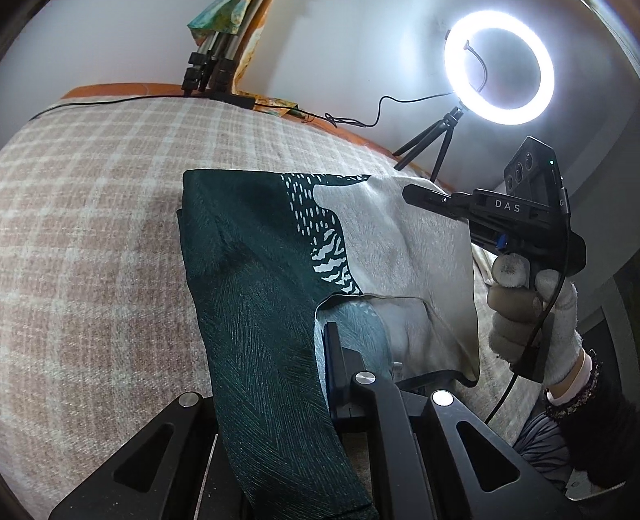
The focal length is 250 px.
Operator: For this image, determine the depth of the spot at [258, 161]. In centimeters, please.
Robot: 24.4
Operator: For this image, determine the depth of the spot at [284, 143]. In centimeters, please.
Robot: 29.7
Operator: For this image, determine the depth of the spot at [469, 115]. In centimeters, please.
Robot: 46.8
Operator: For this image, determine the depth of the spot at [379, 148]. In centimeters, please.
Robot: 49.4
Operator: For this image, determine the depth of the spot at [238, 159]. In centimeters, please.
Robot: 23.0
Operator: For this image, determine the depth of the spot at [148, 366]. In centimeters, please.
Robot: 9.9
